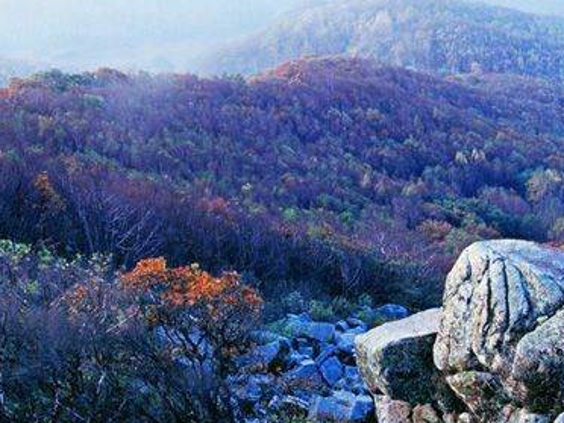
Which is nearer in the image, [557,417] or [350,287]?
[557,417]

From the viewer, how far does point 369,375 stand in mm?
6714

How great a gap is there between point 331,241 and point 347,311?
4.18 m

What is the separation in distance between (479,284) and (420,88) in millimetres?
48929

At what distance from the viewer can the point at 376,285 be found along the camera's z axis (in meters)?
17.0

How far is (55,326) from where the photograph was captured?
26.2 feet

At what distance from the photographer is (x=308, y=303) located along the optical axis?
1441 cm

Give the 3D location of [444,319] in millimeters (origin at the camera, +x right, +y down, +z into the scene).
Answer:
(1614, 1060, 6005)

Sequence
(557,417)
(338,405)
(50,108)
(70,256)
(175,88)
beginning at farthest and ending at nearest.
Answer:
(175,88)
(50,108)
(70,256)
(338,405)
(557,417)

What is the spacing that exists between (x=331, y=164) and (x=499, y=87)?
129 feet

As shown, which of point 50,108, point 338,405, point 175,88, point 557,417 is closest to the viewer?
point 557,417

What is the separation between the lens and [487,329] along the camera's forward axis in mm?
5466

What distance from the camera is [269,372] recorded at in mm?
10211

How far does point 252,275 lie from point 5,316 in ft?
26.3

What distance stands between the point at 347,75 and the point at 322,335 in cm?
3855

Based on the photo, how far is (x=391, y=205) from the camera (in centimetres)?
2953

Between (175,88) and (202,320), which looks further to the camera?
(175,88)

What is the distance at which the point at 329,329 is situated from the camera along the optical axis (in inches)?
489

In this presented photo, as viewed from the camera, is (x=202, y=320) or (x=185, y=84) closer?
(x=202, y=320)

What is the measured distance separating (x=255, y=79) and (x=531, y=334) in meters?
42.2

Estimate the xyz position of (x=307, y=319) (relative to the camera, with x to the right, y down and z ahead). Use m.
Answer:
(0.55, 2.34, 13.31)

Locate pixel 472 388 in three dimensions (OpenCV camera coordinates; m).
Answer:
(1.74, 1.62, 5.57)

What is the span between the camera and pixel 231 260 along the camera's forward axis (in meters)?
16.4
